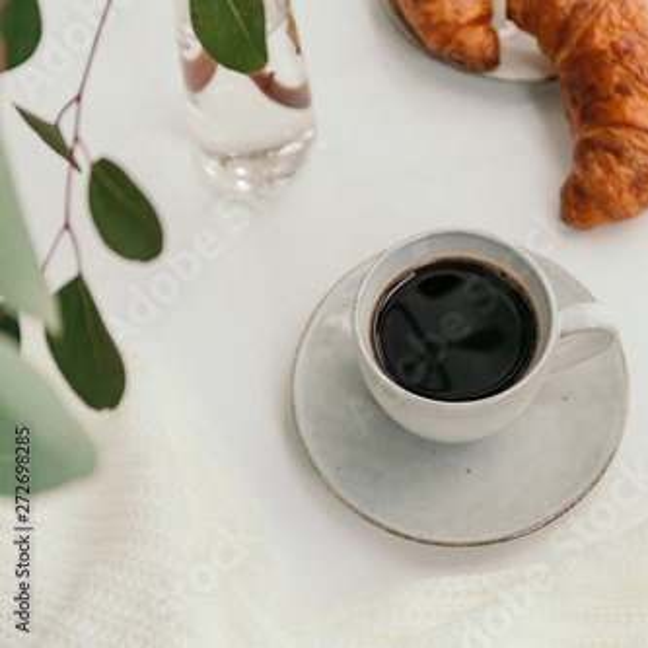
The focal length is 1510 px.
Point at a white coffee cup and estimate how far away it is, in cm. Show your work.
Location: (503, 405)
Endpoints: (355, 341), (615, 329)
Size in the image = sqrt((615 - 355)^2 + (341 - 329)^2) = 260 px
Real size ≈ 10.9 cm
Distance from the camera = focal length * real size / size in the image = 1510 * 10.9 / 260 = 63.3 cm
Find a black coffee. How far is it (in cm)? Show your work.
Location: (456, 331)
Endpoints: (372, 329), (536, 331)
Size in the image = sqrt((536 - 372)^2 + (331 - 329)^2) = 164 px
Real size ≈ 7.0 cm
Distance from the camera = focal length * real size / size in the image = 1510 * 7.0 / 164 = 64.5 cm
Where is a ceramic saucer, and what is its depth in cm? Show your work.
Location: (456, 473)
Endpoints: (296, 423), (612, 454)
Size in the image = sqrt((612 - 296)^2 + (454 - 423)^2) = 318 px
Real size ≈ 13.8 cm
Distance from the camera = focal length * real size / size in the image = 1510 * 13.8 / 318 = 65.5 cm
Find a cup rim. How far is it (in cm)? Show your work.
Location: (458, 403)
Endpoints: (353, 322), (559, 325)
Size in the image = sqrt((559 - 353)^2 + (325 - 322)^2) = 206 px
Real size ≈ 8.5 cm
Distance from the camera = focal length * real size / size in the image = 1510 * 8.5 / 206 = 62.3 cm
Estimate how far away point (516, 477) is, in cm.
65.7
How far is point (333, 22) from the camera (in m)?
0.77
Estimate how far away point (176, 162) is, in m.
0.73
